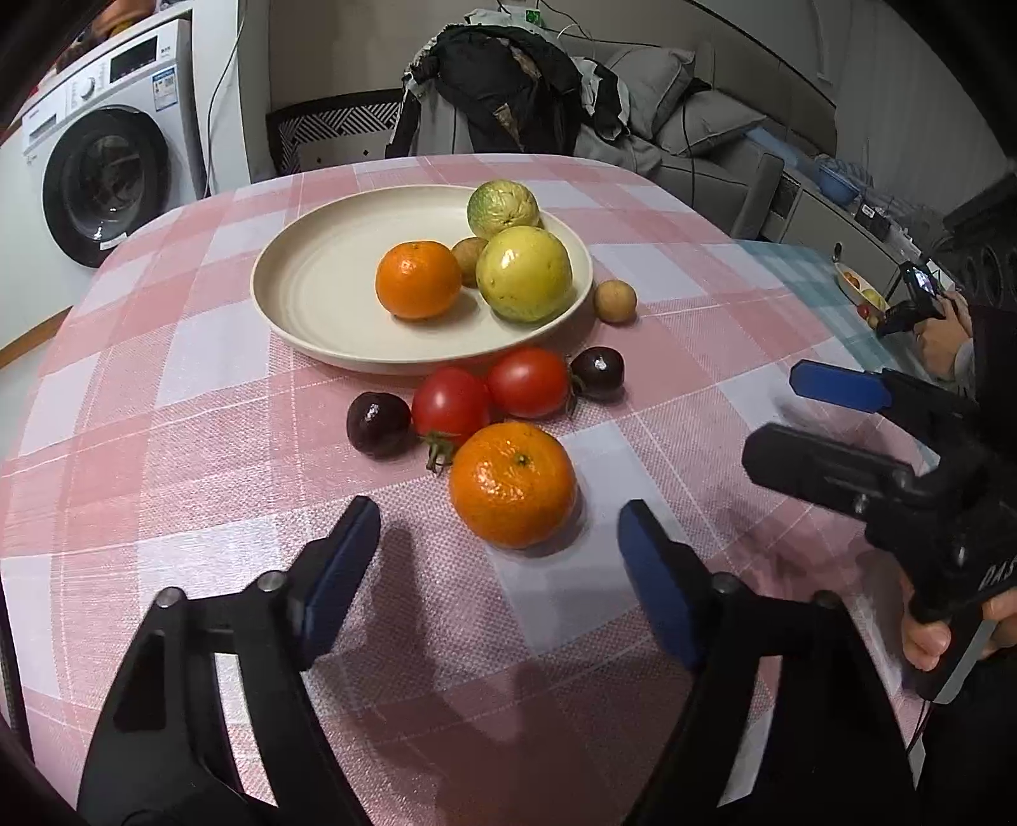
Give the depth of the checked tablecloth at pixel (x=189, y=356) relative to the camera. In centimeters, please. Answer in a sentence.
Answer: From where the picture was taken, the checked tablecloth at pixel (x=189, y=356) is about 17.3 centimeters away.
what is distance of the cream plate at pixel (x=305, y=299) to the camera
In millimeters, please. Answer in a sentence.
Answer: The camera is separated from the cream plate at pixel (x=305, y=299) by 203 millimeters.
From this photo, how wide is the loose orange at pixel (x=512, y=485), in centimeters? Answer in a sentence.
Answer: Side to side, the width of the loose orange at pixel (x=512, y=485) is about 4.1 centimeters.
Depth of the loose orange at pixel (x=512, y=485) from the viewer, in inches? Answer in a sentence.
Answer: The loose orange at pixel (x=512, y=485) sits 4.5 inches from the camera.
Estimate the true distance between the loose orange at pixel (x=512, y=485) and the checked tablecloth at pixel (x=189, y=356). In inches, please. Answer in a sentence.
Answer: The real-world distance between the loose orange at pixel (x=512, y=485) and the checked tablecloth at pixel (x=189, y=356) is approximately 7.8 inches.
